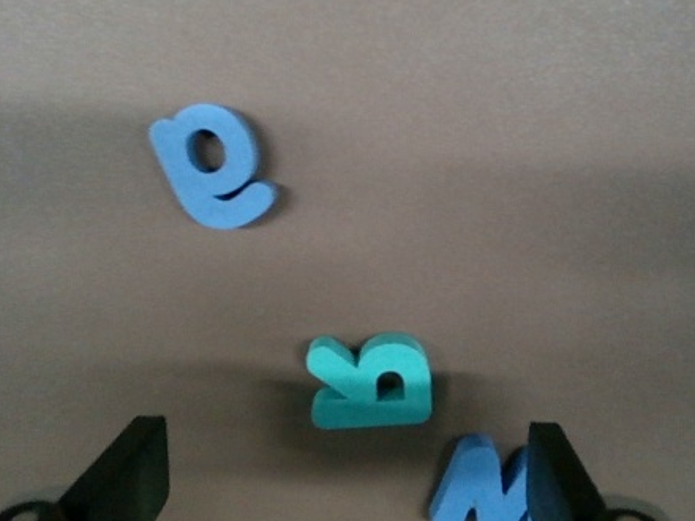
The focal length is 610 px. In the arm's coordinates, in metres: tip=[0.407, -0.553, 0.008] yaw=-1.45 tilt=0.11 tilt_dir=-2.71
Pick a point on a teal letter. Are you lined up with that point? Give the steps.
Teal letter: pixel (370, 379)
Spot straight below the gripper: (350, 424)
Error right in the image ≈ 0.006 m
Error up in the image ≈ 0.018 m
Image right, in the arm's axes = (cos(yaw), sin(yaw)) = (cos(-1.45), sin(-1.45)) = (0.121, -0.993)
Image up, in the arm's axes = (-sin(yaw), cos(yaw)) = (0.993, 0.121)
Move = error right × image right + error up × image up = 0.006 × (0.121, -0.993) + 0.018 × (0.993, 0.121) = (0.019, -0.004) m
Goal = tip + move = (0.407, -0.553) + (0.019, -0.004) = (0.426, -0.557) m
Distance to move = √(0.019² + (-0.004)²) = 0.019 m
Lined up (within 0.02 m)? 0.019 < 0.02, so yes
